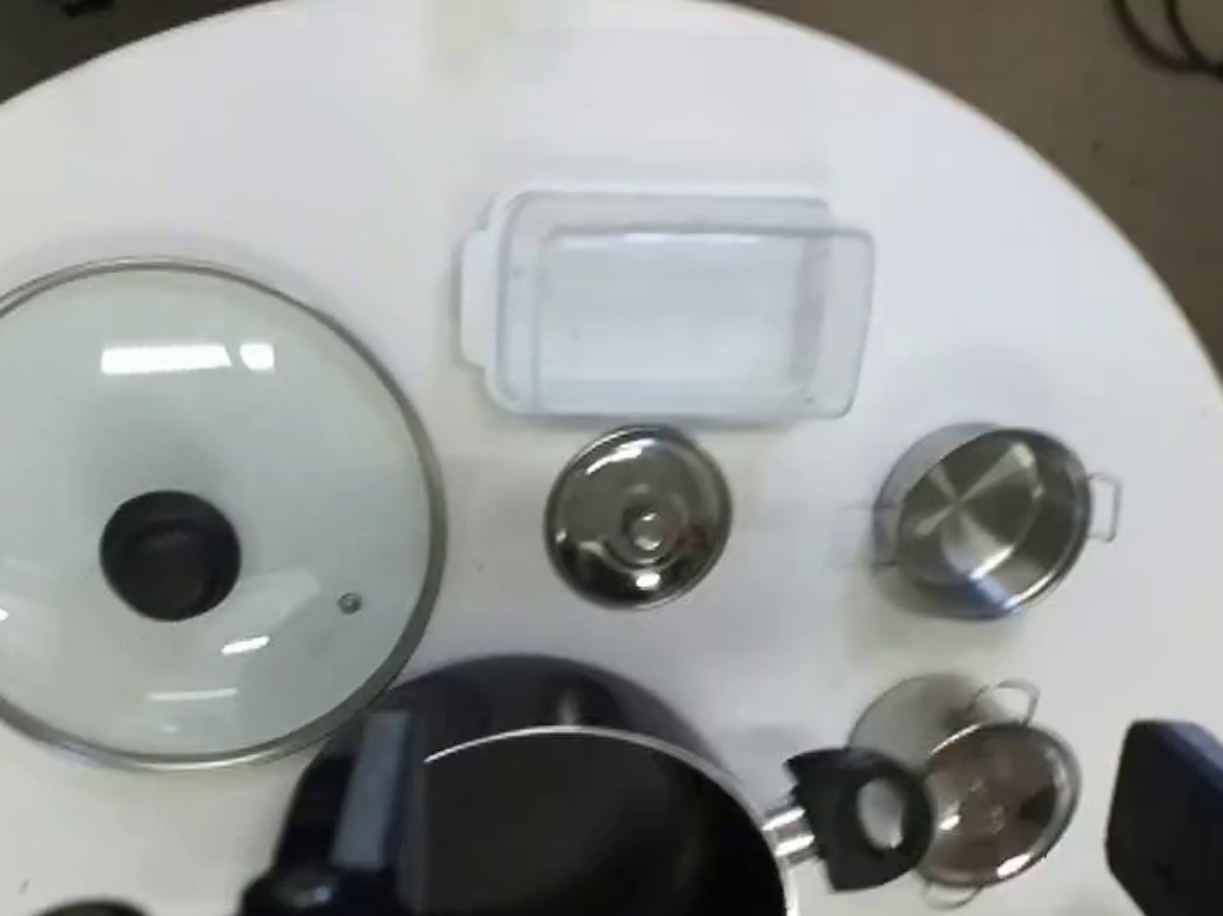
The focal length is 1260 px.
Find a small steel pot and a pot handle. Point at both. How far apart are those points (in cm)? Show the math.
Small steel pot: at (995, 503), depth: about 56.2 cm
Pot handle: at (836, 774), depth: about 59.3 cm
Gap across the image: about 14.0 cm
Depth gap = 59.3 - 56.2 = 3.1 cm
Straight-line distance = sqrt(gap across the image^2 + depth gap^2) = sqrt(14.0^2 + 3.1^2) = 14.3 cm
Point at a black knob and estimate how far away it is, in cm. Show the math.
Position in the image: (172, 560)
Opposite edges: (100, 555), (239, 555)
Size in pixels = 239 - 100 = 139 px
Physical size: about 5.6 cm
Distance from the camera = focal length * physical size / size in pixels = 1260 * 5.6 / 139 = 50.8 cm
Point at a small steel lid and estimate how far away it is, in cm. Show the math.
Position in the image: (637, 517)
Opposite edges: (571, 584), (704, 451)
Size in pixels = sqrt((704 - 571)^2 + (584 - 451)^2) = 188 px
Physical size: about 8.9 cm
Distance from the camera = focal length * physical size / size in pixels = 1260 * 8.9 / 188 = 59.6 cm
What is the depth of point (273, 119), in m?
0.518
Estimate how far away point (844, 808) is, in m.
0.588
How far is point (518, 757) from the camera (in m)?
0.632
